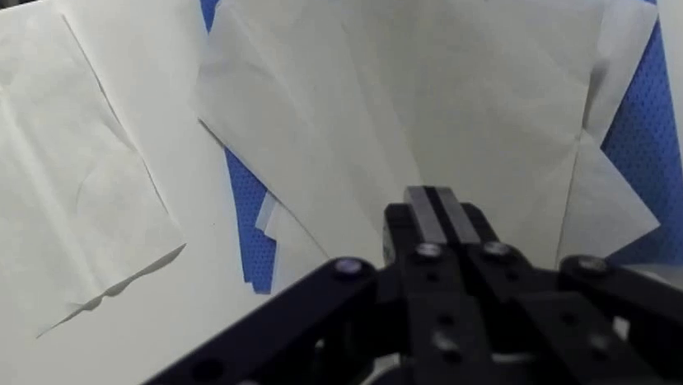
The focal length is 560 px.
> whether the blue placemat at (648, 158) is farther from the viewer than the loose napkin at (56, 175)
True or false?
false
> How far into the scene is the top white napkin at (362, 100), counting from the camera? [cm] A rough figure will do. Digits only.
32
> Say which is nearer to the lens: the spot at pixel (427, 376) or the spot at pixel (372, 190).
spot at pixel (427, 376)
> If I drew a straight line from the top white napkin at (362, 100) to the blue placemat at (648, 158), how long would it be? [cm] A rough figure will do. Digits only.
15
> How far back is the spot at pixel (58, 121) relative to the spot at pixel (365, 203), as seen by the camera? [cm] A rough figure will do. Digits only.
7
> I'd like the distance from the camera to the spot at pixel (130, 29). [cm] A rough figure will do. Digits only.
37
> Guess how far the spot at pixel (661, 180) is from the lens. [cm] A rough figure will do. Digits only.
29
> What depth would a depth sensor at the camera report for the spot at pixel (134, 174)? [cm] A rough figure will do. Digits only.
38
